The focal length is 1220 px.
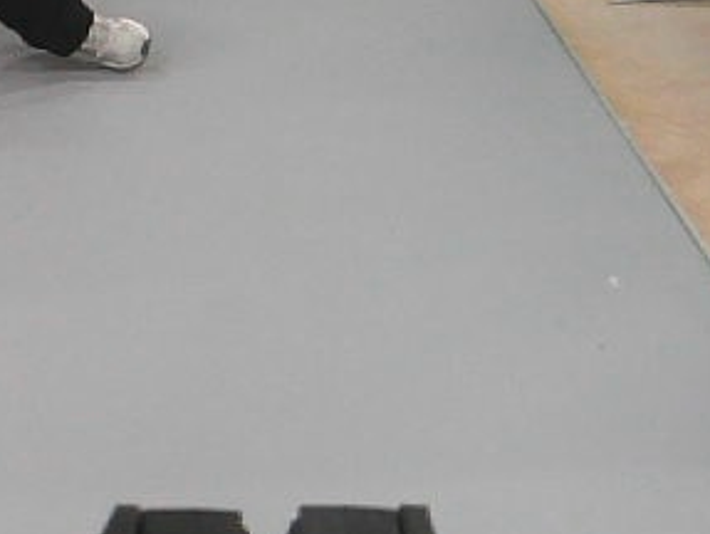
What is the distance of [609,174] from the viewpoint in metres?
2.182

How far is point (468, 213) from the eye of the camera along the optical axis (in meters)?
2.076

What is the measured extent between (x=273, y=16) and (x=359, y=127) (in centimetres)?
70.5

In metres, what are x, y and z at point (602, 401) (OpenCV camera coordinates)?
(0.320, 0.176, 1.619)

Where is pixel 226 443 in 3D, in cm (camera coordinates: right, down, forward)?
(-16.4, 22.6, 155.2)

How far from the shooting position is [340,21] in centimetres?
292.7

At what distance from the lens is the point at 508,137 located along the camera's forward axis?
2331mm

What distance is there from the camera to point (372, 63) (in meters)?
2.692

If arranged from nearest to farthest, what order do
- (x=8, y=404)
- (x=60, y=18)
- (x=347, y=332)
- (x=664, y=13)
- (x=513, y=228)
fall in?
(x=8, y=404)
(x=347, y=332)
(x=513, y=228)
(x=60, y=18)
(x=664, y=13)

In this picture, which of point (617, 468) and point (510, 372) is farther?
point (510, 372)

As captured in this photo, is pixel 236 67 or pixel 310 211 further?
pixel 236 67

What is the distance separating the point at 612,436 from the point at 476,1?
1.696m

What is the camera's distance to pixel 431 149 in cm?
229.7

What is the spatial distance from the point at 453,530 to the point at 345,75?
4.652 feet

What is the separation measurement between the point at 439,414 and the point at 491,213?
0.561 metres

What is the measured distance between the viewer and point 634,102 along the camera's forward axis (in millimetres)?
2424

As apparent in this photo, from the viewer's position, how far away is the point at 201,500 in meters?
1.433

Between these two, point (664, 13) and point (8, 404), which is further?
point (664, 13)

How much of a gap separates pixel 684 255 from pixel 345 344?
1.864 feet

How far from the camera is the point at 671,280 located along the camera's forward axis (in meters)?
1.875

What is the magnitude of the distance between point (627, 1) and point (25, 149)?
1.441 meters

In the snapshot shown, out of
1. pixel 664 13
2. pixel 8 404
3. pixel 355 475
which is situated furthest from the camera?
pixel 664 13

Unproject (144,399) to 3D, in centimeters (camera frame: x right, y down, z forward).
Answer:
(-28.4, 17.9, 163.6)
